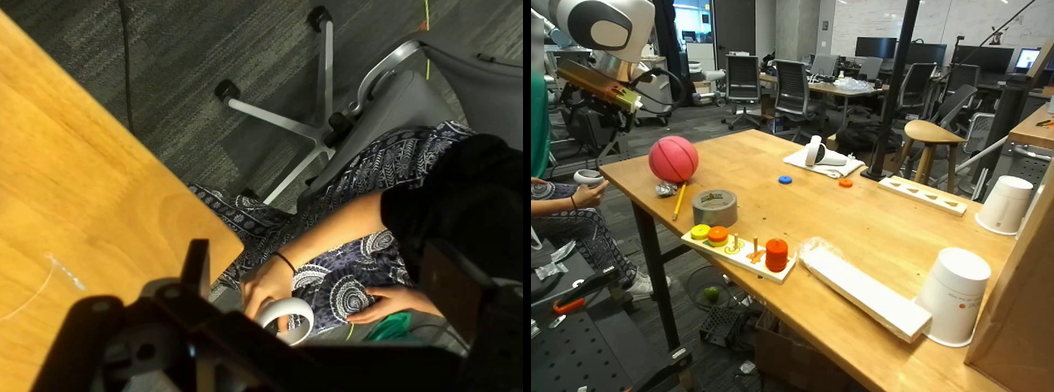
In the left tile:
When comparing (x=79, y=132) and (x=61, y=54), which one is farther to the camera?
(x=61, y=54)

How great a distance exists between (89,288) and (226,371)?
0.19 meters

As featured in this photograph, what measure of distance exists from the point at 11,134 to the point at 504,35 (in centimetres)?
229.9

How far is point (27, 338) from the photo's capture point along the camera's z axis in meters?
0.24

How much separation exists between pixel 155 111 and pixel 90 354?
1.17m

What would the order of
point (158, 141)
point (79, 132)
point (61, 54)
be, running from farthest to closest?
point (158, 141)
point (61, 54)
point (79, 132)

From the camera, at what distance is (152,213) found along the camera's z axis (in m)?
0.26

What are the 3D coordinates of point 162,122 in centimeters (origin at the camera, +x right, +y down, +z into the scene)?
(-30.3, -22.4, 121.1)

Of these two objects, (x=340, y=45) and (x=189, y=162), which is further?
(x=340, y=45)

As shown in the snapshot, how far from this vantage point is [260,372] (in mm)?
79

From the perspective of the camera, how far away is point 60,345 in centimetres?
8.9

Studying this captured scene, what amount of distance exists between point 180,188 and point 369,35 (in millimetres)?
1443

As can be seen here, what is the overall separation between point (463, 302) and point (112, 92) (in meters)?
1.12

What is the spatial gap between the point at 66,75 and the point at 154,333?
0.15 meters

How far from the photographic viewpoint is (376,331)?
2074mm

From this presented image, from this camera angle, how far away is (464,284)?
0.13 m

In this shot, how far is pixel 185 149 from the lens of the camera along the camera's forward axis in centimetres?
128.9

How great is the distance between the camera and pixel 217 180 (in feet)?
4.61

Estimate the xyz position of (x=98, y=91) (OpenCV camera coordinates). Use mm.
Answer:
(-449, -288, 1077)

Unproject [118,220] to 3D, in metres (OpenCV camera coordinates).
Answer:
(-0.089, 0.015, 0.245)

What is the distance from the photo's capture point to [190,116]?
1245 mm

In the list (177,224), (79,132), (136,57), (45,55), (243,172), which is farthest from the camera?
(243,172)

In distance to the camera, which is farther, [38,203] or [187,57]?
[187,57]
